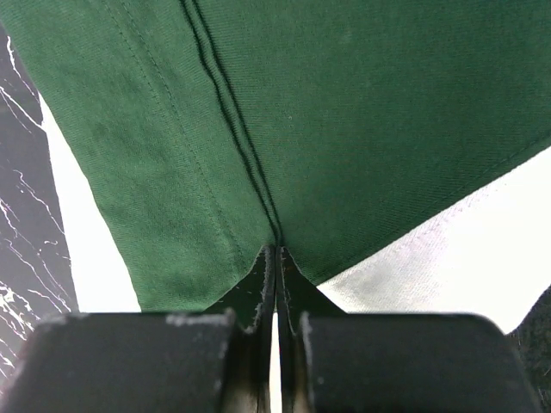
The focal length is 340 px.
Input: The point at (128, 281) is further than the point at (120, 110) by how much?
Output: 76 mm
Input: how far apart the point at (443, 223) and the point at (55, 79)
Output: 160 mm
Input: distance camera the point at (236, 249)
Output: 151 mm
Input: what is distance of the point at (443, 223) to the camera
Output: 123 mm
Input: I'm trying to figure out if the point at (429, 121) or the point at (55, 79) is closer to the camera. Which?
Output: the point at (429, 121)
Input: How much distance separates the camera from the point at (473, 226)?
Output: 121 mm
